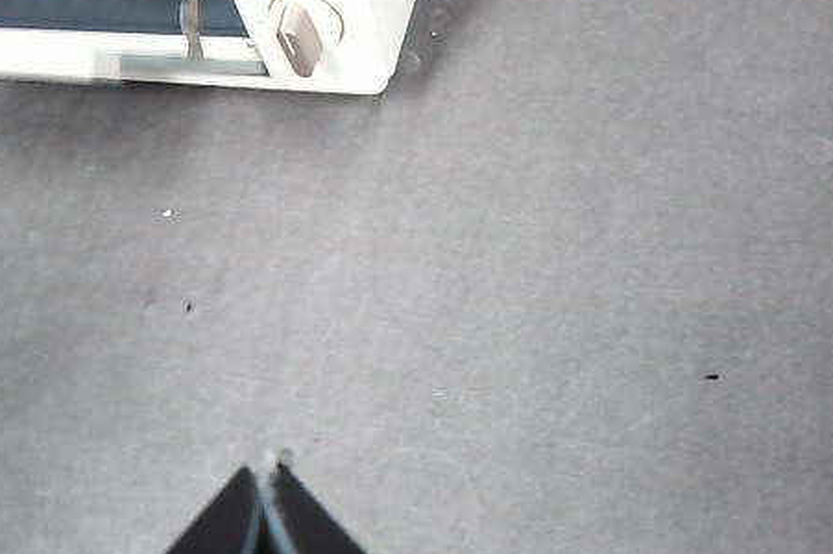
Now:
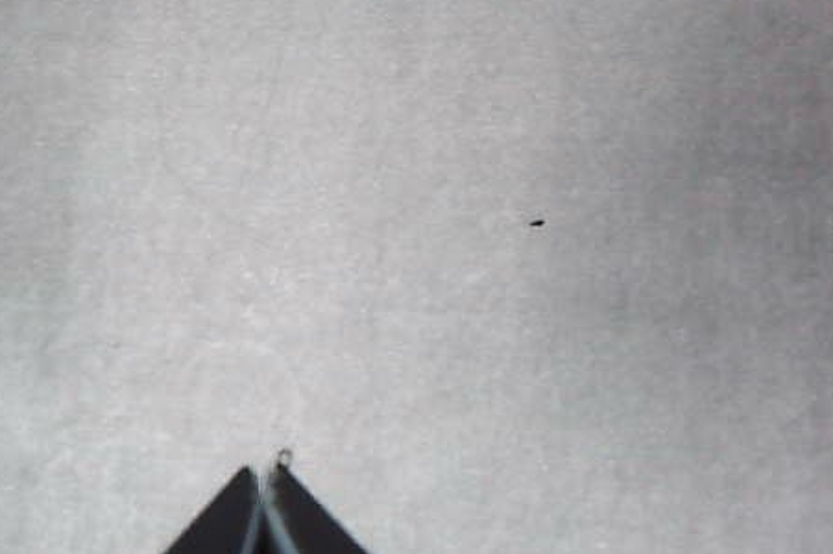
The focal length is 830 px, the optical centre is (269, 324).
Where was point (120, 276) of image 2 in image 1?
[327, 382]
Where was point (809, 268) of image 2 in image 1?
out of view
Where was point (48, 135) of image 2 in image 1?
[280, 264]
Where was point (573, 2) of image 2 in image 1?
[750, 195]
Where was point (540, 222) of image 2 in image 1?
[714, 376]
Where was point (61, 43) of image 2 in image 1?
[300, 194]
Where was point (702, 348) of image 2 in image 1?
out of view
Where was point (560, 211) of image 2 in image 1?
[734, 369]
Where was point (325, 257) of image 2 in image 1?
[511, 386]
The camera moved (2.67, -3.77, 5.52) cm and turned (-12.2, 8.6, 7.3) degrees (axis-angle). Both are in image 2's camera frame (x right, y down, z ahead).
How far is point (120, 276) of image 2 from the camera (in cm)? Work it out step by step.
In image 1: (327, 382)
Lens distortion: small
Without the rotation = (327, 382) rotated by (12.2, -8.6, -7.3) degrees = (198, 205)
Parallax in x = 198 - 120 = 78 px
Pixels from centre = 198 - 269 = -71 px
Depth = (focal length * move right - pixels from centre * move ahead) / parallax = (830 * 2.67 - (-71) * 5.52) / 78 = (2216.1 - (-391.92)) / 78 = 2608.02 / 78 = 33.4 cm
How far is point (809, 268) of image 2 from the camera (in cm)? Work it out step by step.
In image 1: out of view, so can't triangulate
Depth by eye ≈ 29.9 cm
